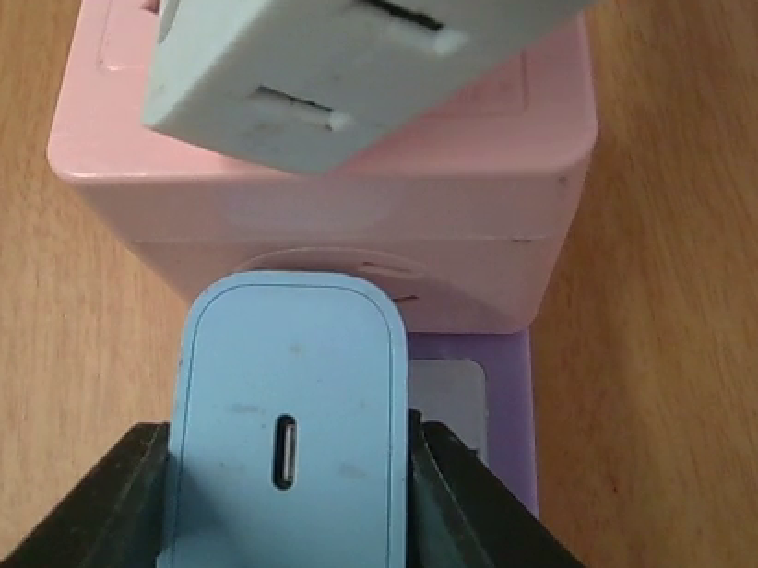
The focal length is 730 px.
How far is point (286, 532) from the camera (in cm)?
7.9
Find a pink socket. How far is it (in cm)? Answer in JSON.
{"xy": [343, 192], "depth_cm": 7.8}
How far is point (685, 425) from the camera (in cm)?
13.9
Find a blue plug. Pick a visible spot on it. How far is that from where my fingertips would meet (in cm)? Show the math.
Where the fingertips would meet: pixel (287, 462), depth: about 9.5 cm
Blue plug: pixel (288, 478), depth: about 8.3 cm
Ahead = object depth - fingertip depth = 8.3 - 9.5 = -1.2 cm
Right of the fingertips: about 0.0 cm
Down from the fingertips: about -0.2 cm
Distance = sqrt(ahead^2 + right^2 + down^2) = sqrt((-1.2)^2 + 0.0^2 + (-0.2)^2) = 1.2 cm
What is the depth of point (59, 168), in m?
0.080
